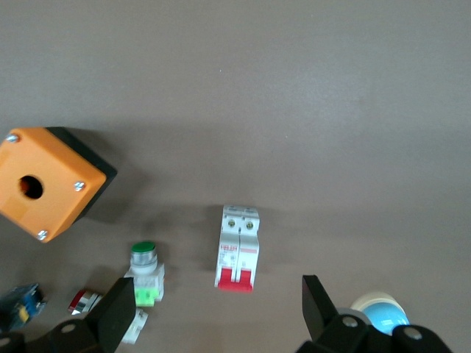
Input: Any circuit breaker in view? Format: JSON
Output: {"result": true}
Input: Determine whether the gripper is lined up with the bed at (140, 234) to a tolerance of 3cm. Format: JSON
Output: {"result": null}
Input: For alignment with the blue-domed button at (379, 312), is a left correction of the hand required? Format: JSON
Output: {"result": false}
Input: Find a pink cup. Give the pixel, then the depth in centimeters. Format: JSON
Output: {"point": null, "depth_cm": null}
